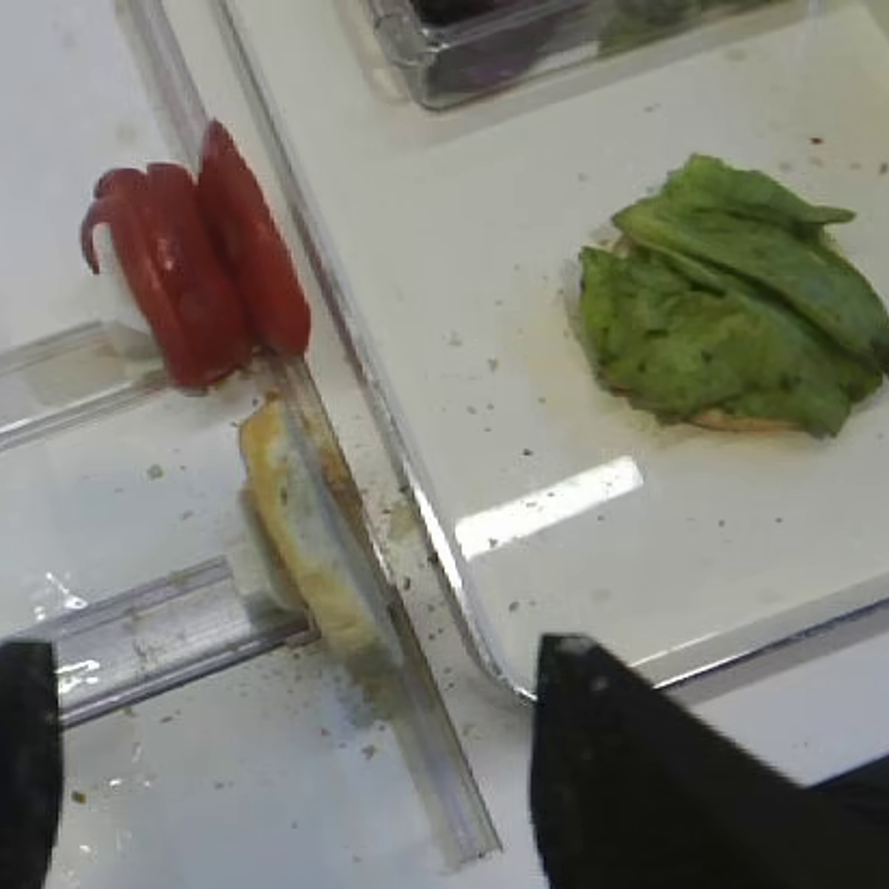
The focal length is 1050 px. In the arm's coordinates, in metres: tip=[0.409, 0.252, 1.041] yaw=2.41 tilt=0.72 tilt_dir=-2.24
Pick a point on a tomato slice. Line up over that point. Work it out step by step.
Tomato slice: pixel (231, 199)
Going straight down, the gripper lands at: (325, 797)
Error right in the picture ≈ -0.026 m
Error up in the picture ≈ 0.180 m
Picture right, in the arm's axes = (cos(yaw), sin(yaw)) = (cos(2.41), sin(2.41)) = (-0.744, 0.668)
Picture up, in the arm's axes = (-sin(yaw), cos(yaw)) = (-0.668, -0.744)
Move = error right × picture right + error up × picture up = -0.026 × (-0.744, 0.668) + 0.180 × (-0.668, -0.744) = (-0.101, -0.151) m
Goal = tip + move = (0.409, 0.252) + (-0.101, -0.151) = (0.308, 0.101) m
Distance to move = √((-0.101)² + (-0.151)²) = 0.182 m
Lined up already (within 0.02 m)? 0.182 ≥ 0.02, so no
